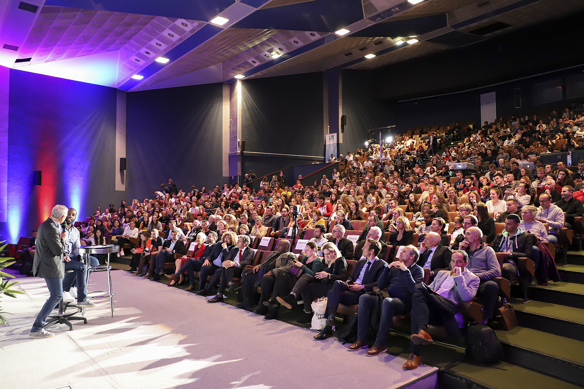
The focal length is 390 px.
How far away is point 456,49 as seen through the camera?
15727 millimetres

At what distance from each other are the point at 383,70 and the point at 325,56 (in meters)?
3.90

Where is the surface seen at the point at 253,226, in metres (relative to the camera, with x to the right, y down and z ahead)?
(-0.75, 0.61, 7.45)

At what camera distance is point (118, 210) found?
13.5 m

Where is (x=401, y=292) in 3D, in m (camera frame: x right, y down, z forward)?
(1.00, 0.89, 3.55)

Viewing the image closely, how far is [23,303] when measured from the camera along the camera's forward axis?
5398mm

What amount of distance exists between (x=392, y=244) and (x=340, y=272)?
109 cm

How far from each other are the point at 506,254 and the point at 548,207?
4.72 ft

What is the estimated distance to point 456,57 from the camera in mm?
15781

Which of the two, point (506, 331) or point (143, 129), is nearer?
point (506, 331)

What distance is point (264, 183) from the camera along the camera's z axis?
41.6 ft

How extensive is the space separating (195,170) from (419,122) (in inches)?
421

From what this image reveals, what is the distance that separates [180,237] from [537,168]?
6.65 m

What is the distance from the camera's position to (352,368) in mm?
3074

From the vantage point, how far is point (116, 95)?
49.0 ft

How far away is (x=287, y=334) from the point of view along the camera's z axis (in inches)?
156

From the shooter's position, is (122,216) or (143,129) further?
(143,129)

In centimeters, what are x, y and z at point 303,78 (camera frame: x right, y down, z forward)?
(51, -502, 1678)

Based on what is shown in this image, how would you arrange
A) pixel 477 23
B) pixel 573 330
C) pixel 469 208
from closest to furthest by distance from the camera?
pixel 573 330, pixel 469 208, pixel 477 23

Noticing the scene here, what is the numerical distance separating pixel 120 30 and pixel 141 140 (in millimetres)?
5331

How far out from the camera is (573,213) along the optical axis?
16.0ft

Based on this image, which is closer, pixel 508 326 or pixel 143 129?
pixel 508 326

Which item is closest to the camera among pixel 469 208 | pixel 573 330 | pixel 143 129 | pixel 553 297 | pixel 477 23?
pixel 573 330
